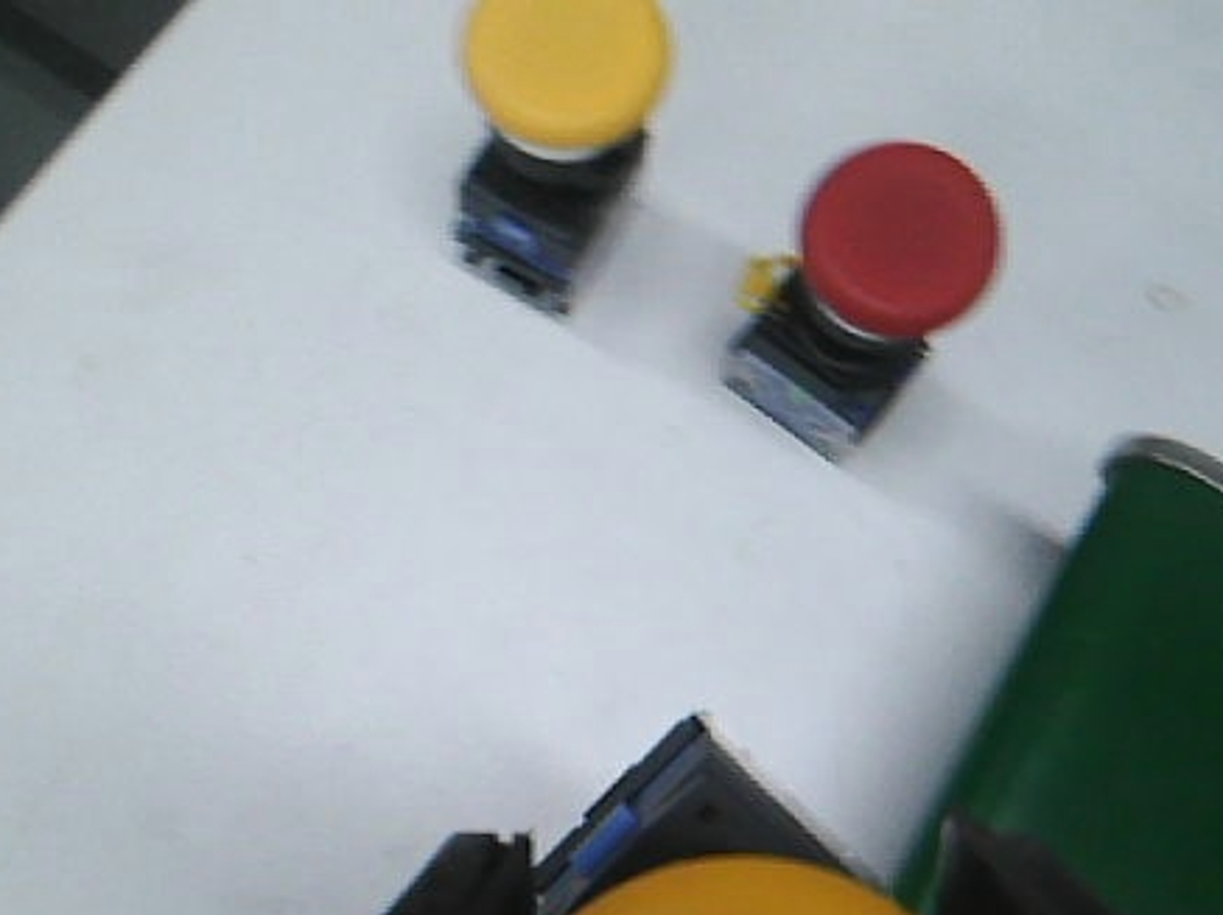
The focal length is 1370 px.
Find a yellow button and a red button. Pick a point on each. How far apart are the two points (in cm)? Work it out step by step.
Yellow button: pixel (563, 71), depth ≈ 24.6 cm
Red button: pixel (899, 225), depth ≈ 24.9 cm
Difference in the image plane ≈ 6.6 cm
Depth difference = 24.9 - 24.6 = 0.3 cm
Straight-line distance = √(difference in the image plane² + depth difference²) = √(6.6² + 0.3²) = 6.6 cm
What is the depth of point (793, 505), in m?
0.315
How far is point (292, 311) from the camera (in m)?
0.309
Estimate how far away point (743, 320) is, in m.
0.323
